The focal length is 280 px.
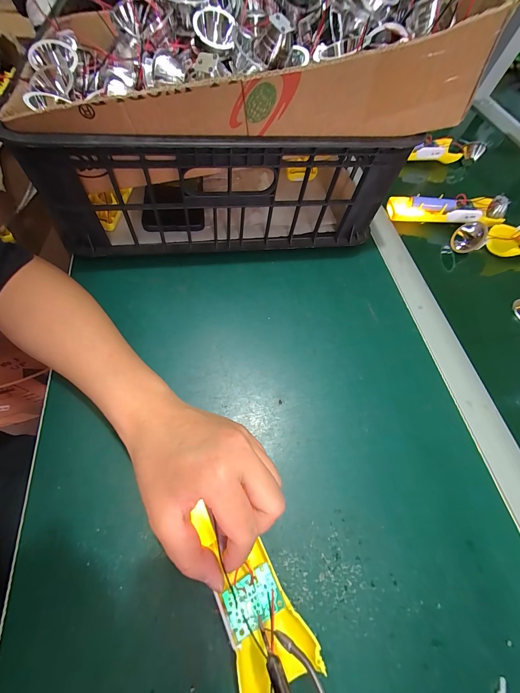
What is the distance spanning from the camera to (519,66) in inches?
27.31

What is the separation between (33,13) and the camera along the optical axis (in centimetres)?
76.3

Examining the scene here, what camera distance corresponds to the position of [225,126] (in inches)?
9.18

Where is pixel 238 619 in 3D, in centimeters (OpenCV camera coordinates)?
(-1.4, 17.4, 19.2)

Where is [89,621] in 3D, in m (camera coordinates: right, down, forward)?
(-0.118, 0.188, 0.202)

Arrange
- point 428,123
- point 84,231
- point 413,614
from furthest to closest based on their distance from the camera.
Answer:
point 84,231
point 428,123
point 413,614

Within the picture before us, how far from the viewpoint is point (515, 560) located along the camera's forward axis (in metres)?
0.245

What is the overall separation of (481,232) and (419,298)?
145 mm

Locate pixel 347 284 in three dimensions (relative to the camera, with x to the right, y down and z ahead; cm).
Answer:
(11.1, -8.1, 35.9)

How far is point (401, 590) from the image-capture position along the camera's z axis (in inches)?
9.16

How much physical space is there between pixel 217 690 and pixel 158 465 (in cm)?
15.1

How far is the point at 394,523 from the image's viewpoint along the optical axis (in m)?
0.252

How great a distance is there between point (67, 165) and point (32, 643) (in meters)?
0.361

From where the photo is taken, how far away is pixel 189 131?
0.232 m

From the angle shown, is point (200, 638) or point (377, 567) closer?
point (200, 638)

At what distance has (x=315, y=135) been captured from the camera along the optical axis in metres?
0.252

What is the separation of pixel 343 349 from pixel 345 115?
0.723ft

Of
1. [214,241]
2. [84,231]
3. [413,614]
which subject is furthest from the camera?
[214,241]

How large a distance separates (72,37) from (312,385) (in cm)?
44.0

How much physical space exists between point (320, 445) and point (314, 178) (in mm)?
356

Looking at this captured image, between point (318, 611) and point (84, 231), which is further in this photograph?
point (84, 231)

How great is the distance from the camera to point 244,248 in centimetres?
35.3
